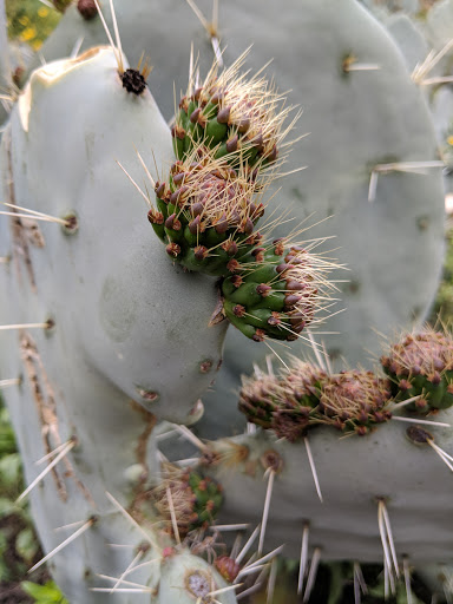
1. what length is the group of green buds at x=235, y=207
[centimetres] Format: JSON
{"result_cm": 10.2}
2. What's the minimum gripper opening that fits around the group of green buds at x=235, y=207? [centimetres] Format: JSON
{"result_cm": 4.2}
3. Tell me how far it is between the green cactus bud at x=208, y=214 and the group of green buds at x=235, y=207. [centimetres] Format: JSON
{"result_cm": 1.1}
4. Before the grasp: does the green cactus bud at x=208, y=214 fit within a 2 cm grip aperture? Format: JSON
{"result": false}
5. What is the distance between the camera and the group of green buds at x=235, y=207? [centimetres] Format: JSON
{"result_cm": 31.9}
